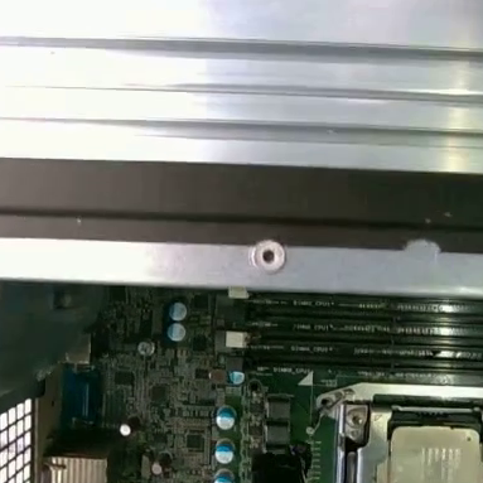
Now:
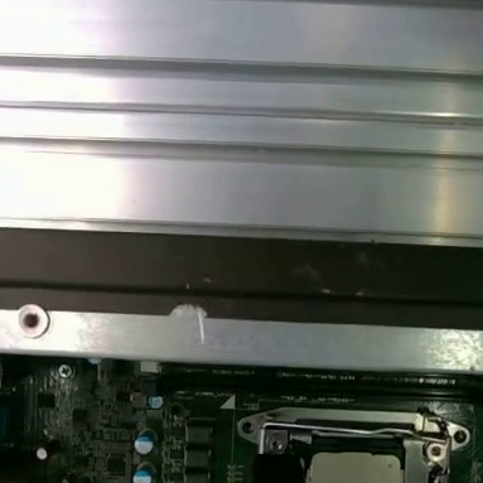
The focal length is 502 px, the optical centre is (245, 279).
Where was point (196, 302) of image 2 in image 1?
[428, 237]
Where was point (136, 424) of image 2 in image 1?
[215, 401]
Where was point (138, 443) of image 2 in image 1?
[219, 419]
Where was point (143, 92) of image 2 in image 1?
[215, 72]
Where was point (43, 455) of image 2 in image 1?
[126, 432]
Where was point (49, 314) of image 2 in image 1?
[286, 249]
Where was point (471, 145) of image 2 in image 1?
out of view
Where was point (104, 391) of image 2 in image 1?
[182, 368]
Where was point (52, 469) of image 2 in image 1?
[131, 446]
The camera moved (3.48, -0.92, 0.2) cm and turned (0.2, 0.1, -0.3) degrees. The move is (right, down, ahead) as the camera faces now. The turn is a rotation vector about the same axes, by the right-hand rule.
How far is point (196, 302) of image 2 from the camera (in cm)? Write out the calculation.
Match in image 1: (428, 237)
Lens distortion: small
With the camera's turn undone = (428, 237) rotated by (-0.2, -0.1, 0.3) degrees = (427, 240)
Shift in x = 427 - 196 = 231 px
Pixels from centre = 427 - 245 = 182 px
Depth = (focal length × move right - pixels from centre × move ahead) / shift = (502 × 3.48 - 182 × 0.2) / 231 = (1746.96 - 36.4) / 231 = 1710.56 / 231 = 7.4 cm
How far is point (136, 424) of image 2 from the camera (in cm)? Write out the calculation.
Match in image 1: (215, 401)
Lens distortion: small
With the camera's turn undone = (215, 401) rotated by (-0.2, -0.1, 0.3) degrees = (213, 403)
Shift in x = 213 - 136 = 77 px
Pixels from centre = 213 - 245 = -32 px
Depth = (focal length × move right - pixels from centre × move ahead) / shift = (502 × 3.48 - (-32) × 0.2) / 77 = (1746.96 - (-6.4)) / 77 = 1753.36 / 77 = 22.8 cm
